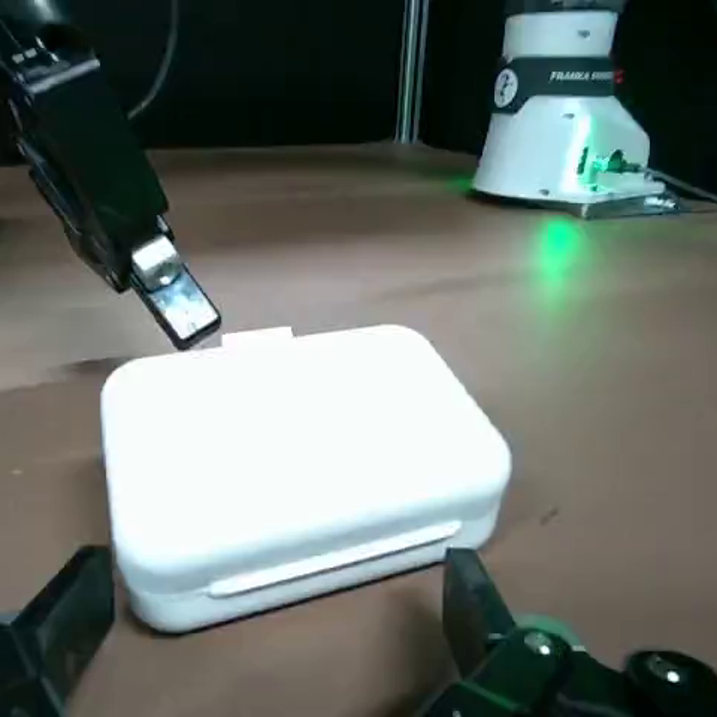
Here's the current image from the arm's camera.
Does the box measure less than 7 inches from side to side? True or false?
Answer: True
